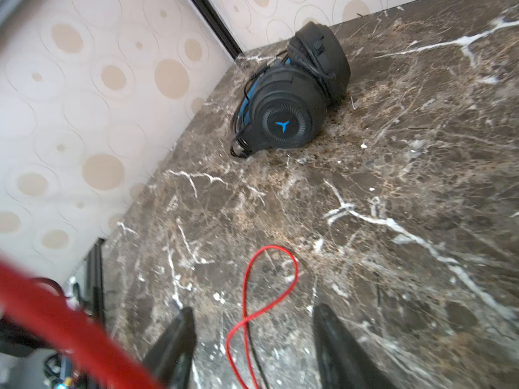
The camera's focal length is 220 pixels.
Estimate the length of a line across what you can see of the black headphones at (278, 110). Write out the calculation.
True span ≈ 24.2 cm
Edge pixels: (232, 155), (342, 49)
Apparent span = √((342 − 232)² + (155 − 49)²) = 153 px
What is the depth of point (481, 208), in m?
0.17
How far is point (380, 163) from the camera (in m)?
0.23
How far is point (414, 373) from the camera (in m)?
0.15
